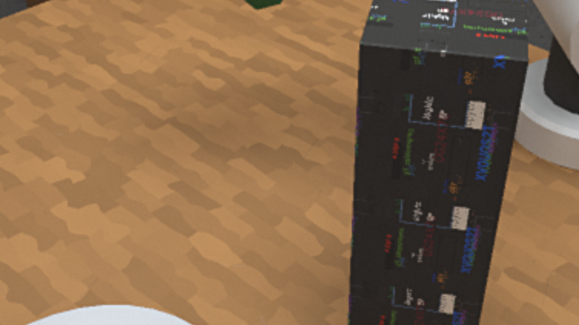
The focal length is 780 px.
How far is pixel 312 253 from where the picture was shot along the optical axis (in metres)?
0.513

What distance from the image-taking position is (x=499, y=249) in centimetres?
51.3

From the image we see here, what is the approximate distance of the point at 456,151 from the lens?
0.337m

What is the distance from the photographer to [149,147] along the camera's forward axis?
23.80 inches

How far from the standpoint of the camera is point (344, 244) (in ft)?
1.703

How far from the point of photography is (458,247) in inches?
14.63

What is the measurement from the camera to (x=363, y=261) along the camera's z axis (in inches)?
15.41
